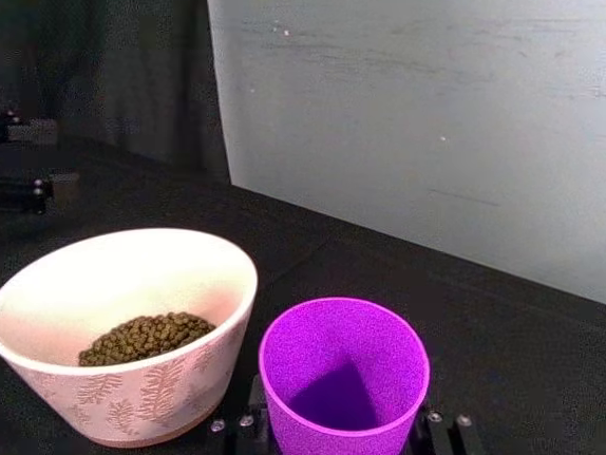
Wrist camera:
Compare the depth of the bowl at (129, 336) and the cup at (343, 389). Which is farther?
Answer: The bowl
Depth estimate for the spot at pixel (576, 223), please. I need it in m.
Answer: Approx. 0.614 m
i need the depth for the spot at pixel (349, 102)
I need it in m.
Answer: Approx. 0.756 m
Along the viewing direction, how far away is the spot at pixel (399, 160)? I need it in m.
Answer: Approx. 0.741 m
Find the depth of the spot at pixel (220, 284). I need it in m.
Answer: Approx. 0.278 m
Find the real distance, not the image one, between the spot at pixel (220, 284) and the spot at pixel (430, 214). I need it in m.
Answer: Approx. 0.552 m
